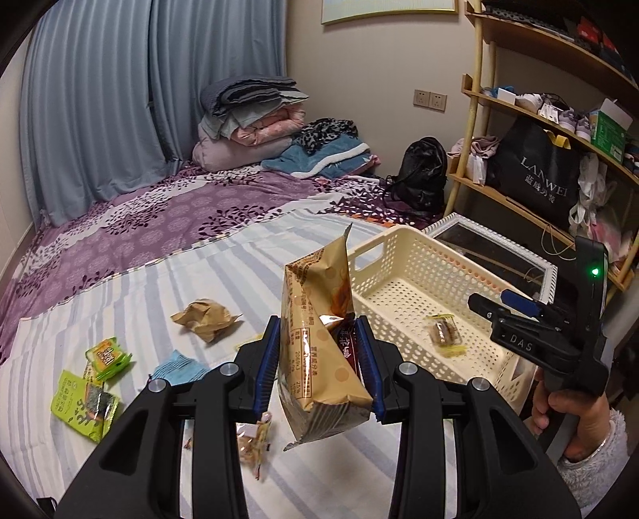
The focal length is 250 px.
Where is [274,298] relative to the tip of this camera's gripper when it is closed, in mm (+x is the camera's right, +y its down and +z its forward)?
(-70, 26, 277)

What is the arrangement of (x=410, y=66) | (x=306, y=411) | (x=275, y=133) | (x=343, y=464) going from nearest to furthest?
(x=306, y=411) < (x=343, y=464) < (x=410, y=66) < (x=275, y=133)

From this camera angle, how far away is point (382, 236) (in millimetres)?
369

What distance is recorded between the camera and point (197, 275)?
0.470 meters

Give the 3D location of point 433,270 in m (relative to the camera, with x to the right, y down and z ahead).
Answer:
(0.195, 0.014, 0.379)

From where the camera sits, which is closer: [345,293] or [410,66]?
[345,293]

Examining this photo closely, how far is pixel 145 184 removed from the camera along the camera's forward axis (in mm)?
1116

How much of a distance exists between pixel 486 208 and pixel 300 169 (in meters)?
0.946

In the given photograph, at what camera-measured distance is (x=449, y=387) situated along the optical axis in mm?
70

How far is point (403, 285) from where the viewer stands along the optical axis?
1.406ft

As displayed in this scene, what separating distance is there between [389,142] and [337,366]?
133.0 cm

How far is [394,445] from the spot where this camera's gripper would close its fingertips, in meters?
0.211

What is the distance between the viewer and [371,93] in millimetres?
1092

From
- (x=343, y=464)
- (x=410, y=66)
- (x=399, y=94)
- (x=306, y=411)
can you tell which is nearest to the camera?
(x=306, y=411)

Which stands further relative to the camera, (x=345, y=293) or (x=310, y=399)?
(x=345, y=293)

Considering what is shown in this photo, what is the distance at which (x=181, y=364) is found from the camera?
0.259 meters

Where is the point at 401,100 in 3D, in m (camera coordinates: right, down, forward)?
(0.423, -0.810, 0.990)

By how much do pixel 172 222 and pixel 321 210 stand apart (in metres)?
0.567

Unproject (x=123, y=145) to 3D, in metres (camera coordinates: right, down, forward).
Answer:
(-1.086, -0.650, 0.938)

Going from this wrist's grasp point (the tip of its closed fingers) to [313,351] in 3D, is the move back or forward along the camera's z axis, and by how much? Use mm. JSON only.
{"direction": "back", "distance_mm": 46}

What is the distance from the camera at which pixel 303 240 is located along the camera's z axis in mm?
578

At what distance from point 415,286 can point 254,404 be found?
40.8 centimetres

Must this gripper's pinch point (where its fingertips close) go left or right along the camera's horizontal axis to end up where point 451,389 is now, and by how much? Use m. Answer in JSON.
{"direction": "right", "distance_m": 0.048}

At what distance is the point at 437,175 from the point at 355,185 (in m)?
0.422

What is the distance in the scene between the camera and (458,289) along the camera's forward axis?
13.77 inches

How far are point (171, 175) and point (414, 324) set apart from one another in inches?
57.59
